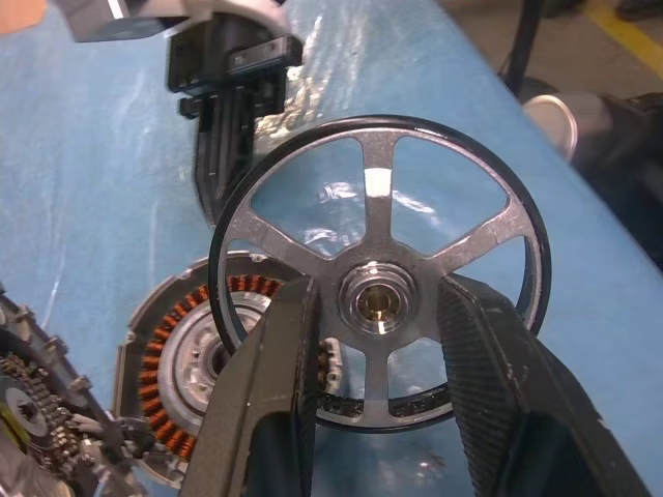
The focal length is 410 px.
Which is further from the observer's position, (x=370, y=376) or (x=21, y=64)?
(x=21, y=64)

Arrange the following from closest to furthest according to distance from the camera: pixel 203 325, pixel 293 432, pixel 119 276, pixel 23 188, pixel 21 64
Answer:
1. pixel 293 432
2. pixel 203 325
3. pixel 119 276
4. pixel 23 188
5. pixel 21 64

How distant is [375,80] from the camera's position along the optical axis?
262 millimetres

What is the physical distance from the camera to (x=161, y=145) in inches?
10.60

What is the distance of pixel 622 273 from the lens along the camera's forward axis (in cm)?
17.1

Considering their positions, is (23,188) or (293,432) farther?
(23,188)

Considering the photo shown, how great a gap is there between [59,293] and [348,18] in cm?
26.9

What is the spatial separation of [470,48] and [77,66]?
318 millimetres

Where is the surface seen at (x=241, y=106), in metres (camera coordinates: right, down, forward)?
(-0.046, -0.073, 0.204)

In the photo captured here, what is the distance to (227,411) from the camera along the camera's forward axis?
62 millimetres

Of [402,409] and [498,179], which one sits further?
[402,409]

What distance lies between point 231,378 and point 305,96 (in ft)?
0.765

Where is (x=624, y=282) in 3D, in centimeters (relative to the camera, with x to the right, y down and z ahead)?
(12.2, 1.3, 16.9)

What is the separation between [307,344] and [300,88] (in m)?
0.235

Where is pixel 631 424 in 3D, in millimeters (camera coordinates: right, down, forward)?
(106, 62, 143)

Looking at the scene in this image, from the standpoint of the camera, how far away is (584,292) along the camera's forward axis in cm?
16.9

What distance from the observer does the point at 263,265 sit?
18.2cm

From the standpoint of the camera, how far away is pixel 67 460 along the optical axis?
0.109 metres

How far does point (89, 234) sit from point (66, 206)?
0.035 metres

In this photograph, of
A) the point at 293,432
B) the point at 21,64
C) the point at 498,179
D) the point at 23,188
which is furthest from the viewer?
the point at 21,64

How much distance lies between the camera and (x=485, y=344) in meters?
0.069

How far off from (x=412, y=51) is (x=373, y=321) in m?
0.231

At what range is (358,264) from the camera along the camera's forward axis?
3.83 inches
